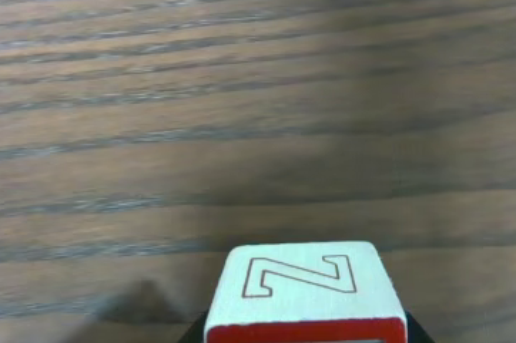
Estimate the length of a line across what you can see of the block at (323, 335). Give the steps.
Actual span ≈ 3.0 cm
Opposite edges: (204, 335), (405, 335)
Span in the image = 405 − 204 = 201 px
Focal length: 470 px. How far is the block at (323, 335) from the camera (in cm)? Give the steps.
Distance from the camera = focal length × actual span ÷ span in the image = 470 × 3.0 ÷ 201 = 7.0 cm
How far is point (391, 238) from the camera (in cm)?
12.2
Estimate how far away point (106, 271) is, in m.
0.116
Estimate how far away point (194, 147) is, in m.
0.123
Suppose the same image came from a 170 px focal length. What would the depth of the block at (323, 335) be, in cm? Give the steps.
Distance from the camera = focal length × actual span ÷ span in the image = 170 × 3.0 ÷ 201 = 2.5 cm
